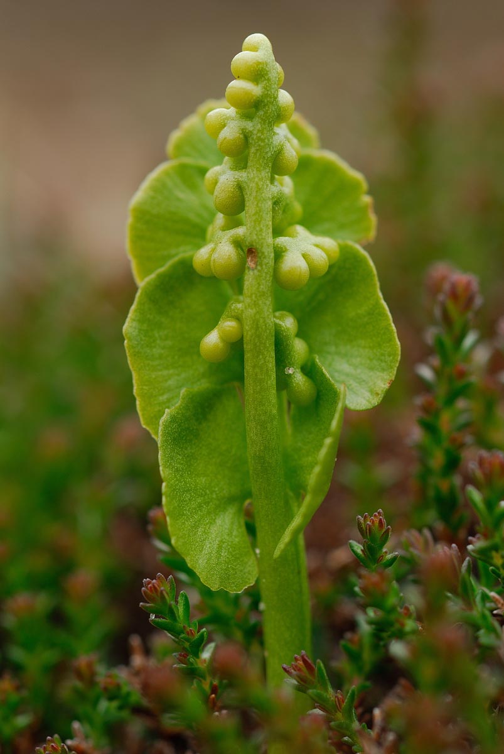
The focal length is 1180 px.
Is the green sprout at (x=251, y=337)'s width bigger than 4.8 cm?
No
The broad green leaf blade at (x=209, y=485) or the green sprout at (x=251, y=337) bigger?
The green sprout
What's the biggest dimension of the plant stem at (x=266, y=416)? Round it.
4 cm
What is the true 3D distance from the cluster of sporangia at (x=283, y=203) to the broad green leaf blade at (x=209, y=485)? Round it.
2 cm
